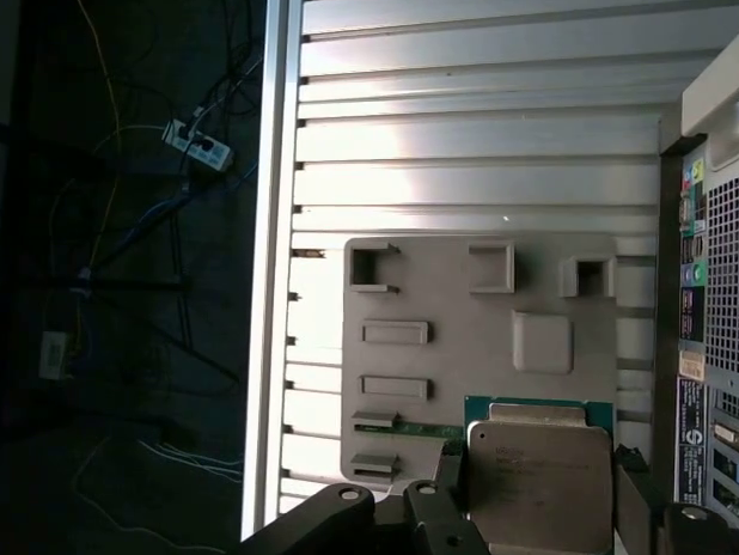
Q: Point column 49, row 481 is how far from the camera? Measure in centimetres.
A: 149.7 cm
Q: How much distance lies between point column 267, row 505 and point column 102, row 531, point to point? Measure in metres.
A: 1.390 m
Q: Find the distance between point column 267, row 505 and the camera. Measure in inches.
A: 15.9 in
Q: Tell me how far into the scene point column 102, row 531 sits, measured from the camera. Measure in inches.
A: 56.4 in
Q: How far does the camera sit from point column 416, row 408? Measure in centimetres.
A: 37.7 cm
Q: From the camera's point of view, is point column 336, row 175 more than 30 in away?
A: No
